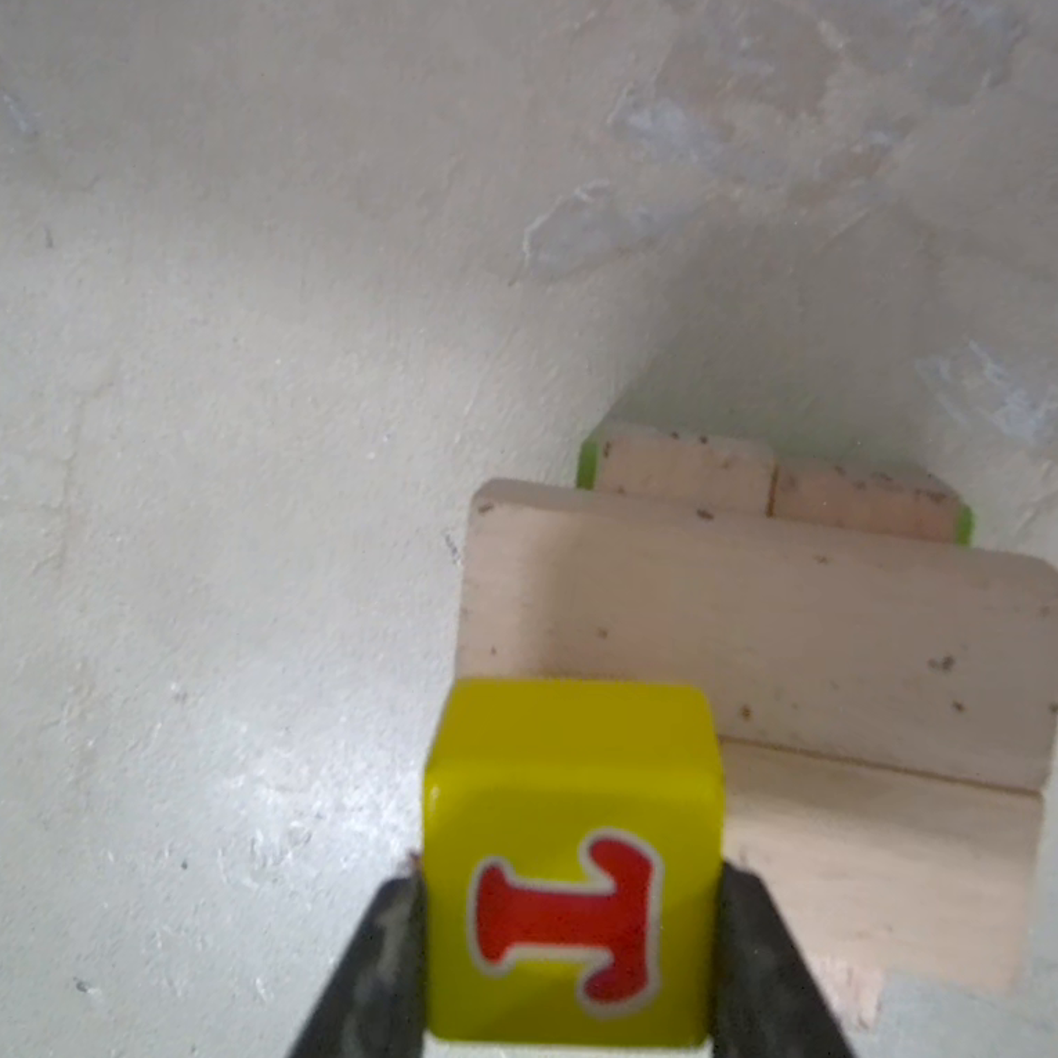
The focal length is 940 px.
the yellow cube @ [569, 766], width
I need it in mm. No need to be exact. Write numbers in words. twenty-eight millimetres
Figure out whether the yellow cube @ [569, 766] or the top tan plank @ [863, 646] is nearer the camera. the yellow cube
